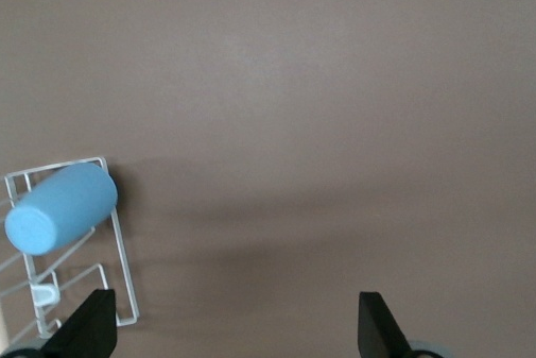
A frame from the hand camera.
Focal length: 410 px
<question>How far must I translate sideways so my jaws align with the light-blue cup at (76, 197) in centimetres?</question>
<answer>19.6cm to the left</answer>
<question>What's the approach-axis offset to the light-blue cup at (76, 197) from the fingertips in centimetres?</question>
<answer>~28.2cm</answer>
